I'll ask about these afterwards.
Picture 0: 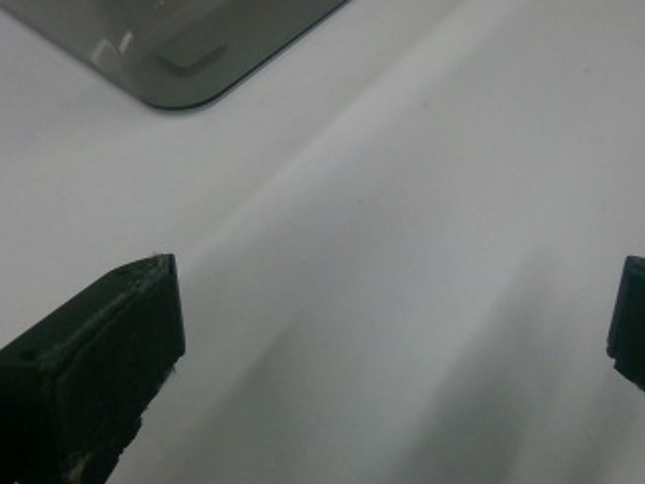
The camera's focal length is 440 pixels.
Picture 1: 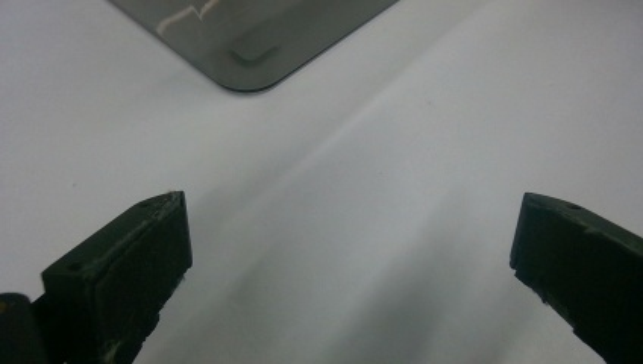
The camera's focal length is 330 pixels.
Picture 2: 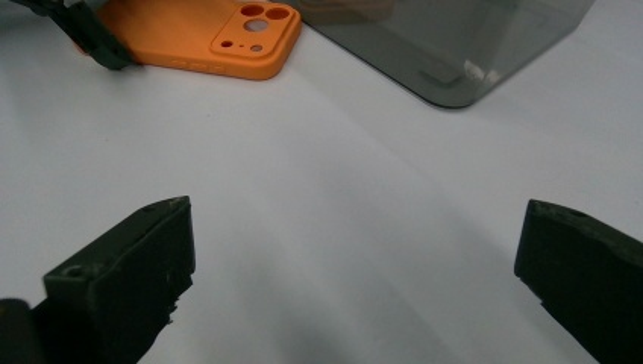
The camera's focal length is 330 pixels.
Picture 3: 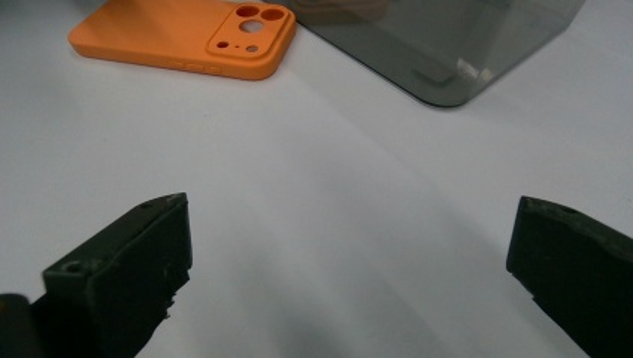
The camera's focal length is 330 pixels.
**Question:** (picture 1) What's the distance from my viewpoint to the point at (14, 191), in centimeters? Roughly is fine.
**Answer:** About 13 centimetres

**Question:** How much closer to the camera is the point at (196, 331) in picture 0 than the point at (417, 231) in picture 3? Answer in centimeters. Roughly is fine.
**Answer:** 2 centimetres

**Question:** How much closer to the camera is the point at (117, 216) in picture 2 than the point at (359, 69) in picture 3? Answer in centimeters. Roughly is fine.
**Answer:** 6 centimetres

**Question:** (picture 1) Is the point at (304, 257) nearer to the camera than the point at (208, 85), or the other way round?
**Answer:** The point at (304, 257)

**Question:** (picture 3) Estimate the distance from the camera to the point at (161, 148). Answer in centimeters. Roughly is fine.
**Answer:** About 18 centimetres

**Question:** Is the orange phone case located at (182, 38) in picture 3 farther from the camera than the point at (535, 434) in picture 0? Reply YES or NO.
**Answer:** YES

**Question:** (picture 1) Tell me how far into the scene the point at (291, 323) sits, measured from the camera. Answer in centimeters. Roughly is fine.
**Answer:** About 11 centimetres

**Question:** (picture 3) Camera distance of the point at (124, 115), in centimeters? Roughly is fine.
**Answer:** About 20 centimetres

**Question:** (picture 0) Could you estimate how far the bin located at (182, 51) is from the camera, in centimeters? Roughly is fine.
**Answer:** About 18 centimetres

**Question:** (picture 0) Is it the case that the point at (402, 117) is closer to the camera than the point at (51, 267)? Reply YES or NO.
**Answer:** NO

